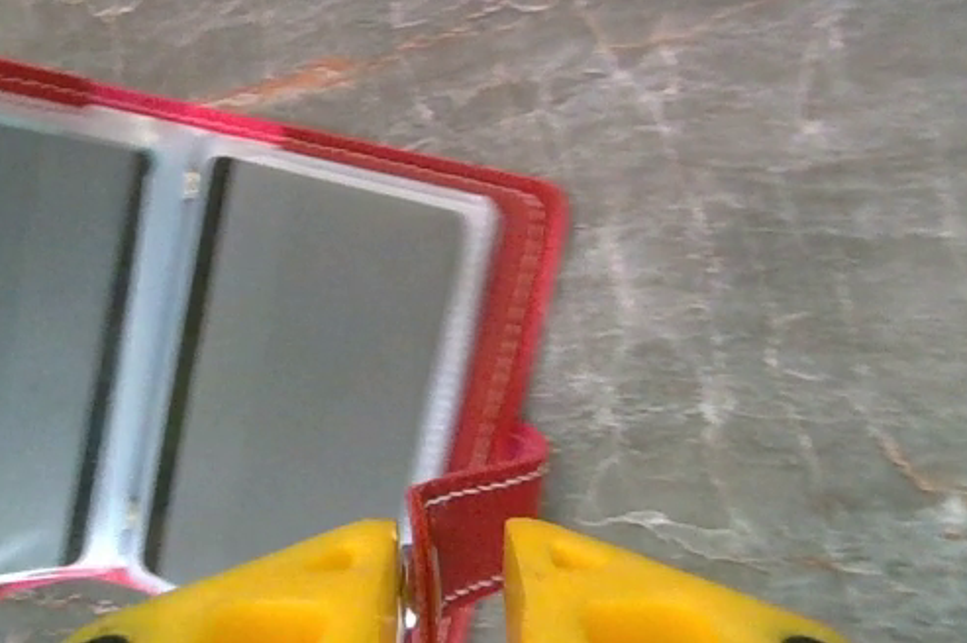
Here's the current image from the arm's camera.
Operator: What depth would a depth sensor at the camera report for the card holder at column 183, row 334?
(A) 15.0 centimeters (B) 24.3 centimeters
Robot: A
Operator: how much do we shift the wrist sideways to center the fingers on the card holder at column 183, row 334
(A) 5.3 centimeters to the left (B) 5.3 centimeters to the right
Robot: A
